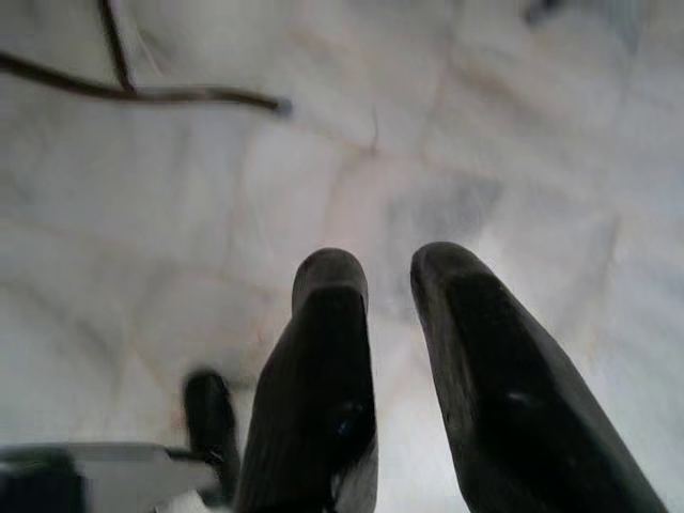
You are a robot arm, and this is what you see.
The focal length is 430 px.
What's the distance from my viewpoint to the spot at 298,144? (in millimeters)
692 millimeters.
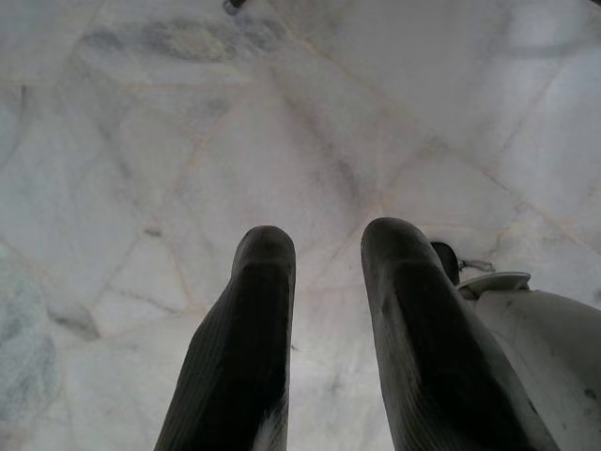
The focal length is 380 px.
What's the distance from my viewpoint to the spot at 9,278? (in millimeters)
749 millimeters.
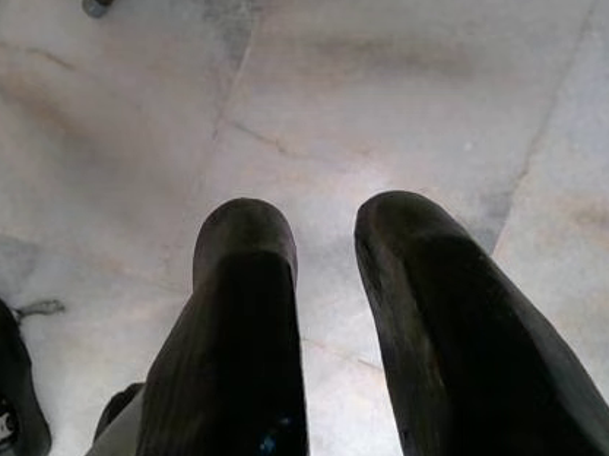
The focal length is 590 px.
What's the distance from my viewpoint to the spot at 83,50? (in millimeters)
639 millimeters.
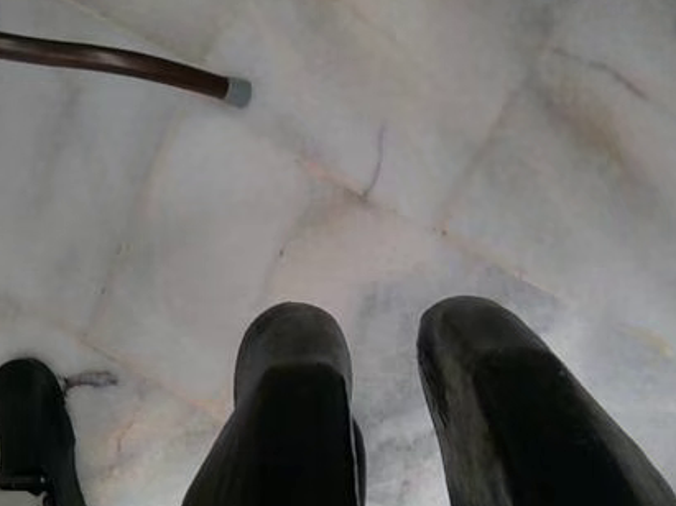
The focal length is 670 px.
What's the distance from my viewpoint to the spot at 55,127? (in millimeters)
657 millimeters.
